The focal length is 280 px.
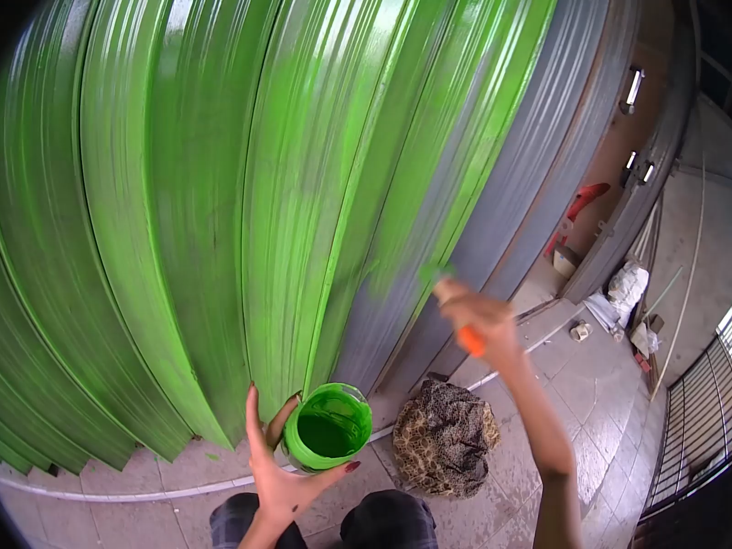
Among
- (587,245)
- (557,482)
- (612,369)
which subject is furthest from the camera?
(587,245)

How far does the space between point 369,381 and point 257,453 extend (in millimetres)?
398

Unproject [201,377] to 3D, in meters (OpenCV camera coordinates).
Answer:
(-0.220, 0.134, 0.311)

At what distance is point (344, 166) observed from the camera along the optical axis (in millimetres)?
235

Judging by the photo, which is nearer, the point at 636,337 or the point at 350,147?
the point at 350,147

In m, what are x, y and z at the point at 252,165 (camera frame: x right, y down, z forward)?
(-0.109, -0.105, 0.241)

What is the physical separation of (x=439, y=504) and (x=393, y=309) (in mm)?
588

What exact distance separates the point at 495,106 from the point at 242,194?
298 mm

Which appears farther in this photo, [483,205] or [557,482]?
[483,205]

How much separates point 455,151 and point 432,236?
0.12 meters

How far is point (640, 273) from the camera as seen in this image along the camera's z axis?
1282 millimetres

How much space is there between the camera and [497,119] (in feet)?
0.89

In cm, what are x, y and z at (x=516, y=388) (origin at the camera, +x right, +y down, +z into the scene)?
(18.7, 14.2, 29.4)

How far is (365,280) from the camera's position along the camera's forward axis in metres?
0.43

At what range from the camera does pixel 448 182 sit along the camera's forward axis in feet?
1.08

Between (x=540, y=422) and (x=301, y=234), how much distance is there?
0.37 meters

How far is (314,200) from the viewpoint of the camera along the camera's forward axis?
257 mm

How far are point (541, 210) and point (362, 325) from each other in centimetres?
44.5

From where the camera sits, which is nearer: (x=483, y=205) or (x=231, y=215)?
(x=231, y=215)

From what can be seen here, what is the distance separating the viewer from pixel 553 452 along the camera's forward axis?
256 mm

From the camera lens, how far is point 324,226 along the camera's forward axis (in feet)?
0.89

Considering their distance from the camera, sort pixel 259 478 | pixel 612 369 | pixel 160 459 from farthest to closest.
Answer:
pixel 612 369, pixel 160 459, pixel 259 478

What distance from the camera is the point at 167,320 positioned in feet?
0.74
